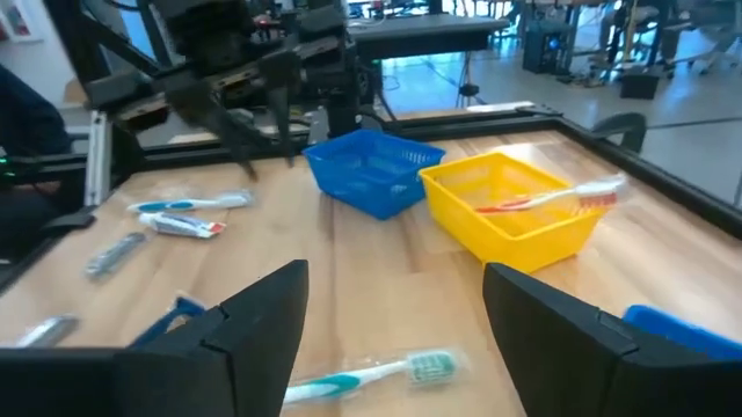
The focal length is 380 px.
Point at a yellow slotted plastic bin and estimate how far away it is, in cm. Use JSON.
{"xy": [526, 239], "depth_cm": 29.6}
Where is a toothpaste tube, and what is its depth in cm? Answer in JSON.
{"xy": [168, 224], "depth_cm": 44.1}
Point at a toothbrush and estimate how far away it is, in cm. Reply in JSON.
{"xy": [429, 365], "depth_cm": 25.1}
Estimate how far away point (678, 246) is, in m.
0.357
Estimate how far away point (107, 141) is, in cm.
56.5
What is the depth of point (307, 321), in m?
0.311
